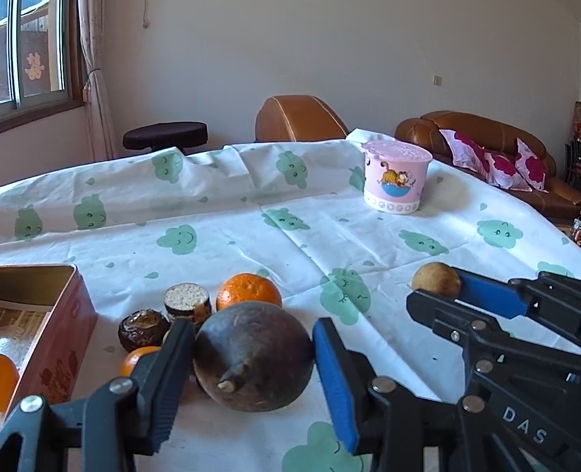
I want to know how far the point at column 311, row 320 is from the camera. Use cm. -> Its depth is about 22.7 centimetres.
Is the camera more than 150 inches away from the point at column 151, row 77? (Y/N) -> N.
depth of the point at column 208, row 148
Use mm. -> 2396 millimetres, roughly.
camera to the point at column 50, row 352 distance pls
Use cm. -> About 13.0 centimetres from the camera.
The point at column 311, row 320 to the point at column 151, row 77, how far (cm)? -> It comes to 248.4 centimetres.
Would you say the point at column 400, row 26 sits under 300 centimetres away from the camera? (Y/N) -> Y.
